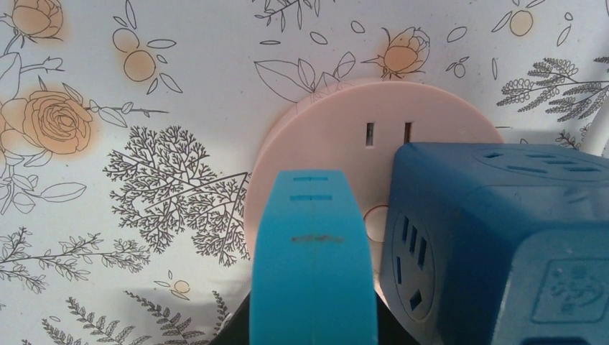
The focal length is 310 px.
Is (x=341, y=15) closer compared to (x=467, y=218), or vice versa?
(x=467, y=218)

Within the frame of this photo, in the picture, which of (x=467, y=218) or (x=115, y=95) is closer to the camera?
(x=467, y=218)

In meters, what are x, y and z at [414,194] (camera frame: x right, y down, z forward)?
(0.034, 0.007, 0.098)

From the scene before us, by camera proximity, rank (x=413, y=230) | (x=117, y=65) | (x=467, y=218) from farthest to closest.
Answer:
(x=117, y=65) > (x=413, y=230) > (x=467, y=218)

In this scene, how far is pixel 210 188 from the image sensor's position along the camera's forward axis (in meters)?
0.137

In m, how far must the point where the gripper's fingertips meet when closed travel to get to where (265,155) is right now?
0.048

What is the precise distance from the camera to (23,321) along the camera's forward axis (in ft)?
0.508

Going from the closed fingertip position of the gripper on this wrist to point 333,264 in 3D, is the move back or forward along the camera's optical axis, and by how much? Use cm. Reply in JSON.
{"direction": "back", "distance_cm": 4.2}

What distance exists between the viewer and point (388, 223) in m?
0.121

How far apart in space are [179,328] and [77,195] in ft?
0.270

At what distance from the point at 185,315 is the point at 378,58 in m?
0.152

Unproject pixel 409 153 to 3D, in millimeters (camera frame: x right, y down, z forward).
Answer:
(36, -6, 108)

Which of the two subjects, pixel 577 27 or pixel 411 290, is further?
pixel 577 27

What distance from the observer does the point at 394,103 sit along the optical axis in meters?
0.113

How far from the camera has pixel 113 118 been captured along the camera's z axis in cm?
12.7

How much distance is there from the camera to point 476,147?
114mm

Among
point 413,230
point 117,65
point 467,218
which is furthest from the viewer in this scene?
point 117,65

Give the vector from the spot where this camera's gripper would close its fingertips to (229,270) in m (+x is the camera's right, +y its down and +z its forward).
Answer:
(-0.039, 0.013, 0.055)

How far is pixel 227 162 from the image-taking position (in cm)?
13.4

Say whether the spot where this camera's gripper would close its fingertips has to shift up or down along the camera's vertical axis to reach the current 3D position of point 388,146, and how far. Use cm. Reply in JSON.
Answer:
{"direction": "up", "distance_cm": 4.4}

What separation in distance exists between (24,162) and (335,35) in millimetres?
140

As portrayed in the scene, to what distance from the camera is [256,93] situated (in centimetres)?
12.5

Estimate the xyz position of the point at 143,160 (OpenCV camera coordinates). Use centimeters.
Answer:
(-7.0, -0.5, 13.2)

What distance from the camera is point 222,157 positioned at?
13.3 cm

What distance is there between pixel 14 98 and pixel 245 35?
96mm

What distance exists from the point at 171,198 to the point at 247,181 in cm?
3.5

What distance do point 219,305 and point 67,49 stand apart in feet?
0.426
